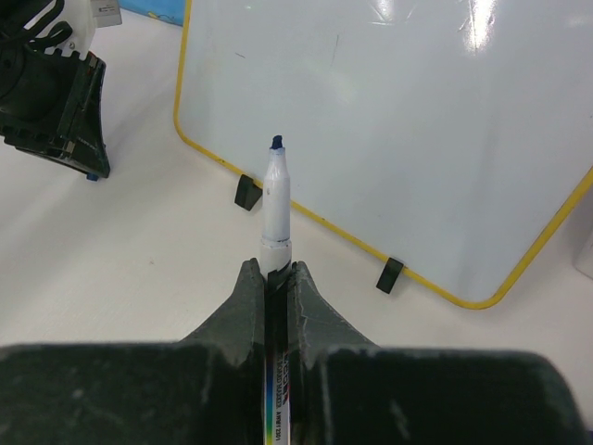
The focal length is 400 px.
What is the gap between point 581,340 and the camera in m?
0.329

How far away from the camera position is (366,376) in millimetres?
32

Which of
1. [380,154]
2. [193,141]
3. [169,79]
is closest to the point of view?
[380,154]

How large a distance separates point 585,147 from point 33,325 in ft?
1.486

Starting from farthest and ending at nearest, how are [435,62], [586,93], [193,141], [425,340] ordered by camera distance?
[193,141]
[425,340]
[435,62]
[586,93]

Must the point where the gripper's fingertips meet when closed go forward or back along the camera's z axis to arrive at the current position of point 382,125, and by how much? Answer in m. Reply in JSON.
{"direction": "forward", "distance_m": 0.152}

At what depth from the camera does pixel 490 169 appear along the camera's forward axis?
273 millimetres

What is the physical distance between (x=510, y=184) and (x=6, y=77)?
0.368 metres

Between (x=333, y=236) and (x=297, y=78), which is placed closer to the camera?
(x=297, y=78)

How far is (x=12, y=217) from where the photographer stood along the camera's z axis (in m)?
0.413

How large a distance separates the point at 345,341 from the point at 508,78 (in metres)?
0.238

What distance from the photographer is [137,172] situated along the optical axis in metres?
0.428

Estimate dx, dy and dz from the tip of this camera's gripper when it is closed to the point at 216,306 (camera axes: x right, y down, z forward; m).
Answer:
(-0.066, 0.058, 0.209)

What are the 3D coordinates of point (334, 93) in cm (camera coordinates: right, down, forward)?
(3.0, -10.0, 31.2)

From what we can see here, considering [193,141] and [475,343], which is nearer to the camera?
[475,343]

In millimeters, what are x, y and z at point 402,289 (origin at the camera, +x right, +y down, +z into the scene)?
(93, 59, 356)

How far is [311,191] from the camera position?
35.5 centimetres

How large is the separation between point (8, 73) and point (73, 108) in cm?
5.4

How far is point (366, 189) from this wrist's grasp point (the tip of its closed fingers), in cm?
19.3

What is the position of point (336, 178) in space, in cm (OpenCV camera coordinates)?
(3.3, -3.7, 33.7)

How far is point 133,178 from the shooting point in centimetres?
42.6

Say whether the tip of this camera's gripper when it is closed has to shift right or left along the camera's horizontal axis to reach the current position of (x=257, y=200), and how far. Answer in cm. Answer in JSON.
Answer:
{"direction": "left", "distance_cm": 3.3}

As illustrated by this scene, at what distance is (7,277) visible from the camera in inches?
15.04

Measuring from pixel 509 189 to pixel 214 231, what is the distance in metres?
0.255

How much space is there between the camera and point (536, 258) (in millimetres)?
362

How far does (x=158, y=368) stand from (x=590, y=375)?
38.9 centimetres

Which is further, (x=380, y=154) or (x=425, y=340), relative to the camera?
(x=425, y=340)
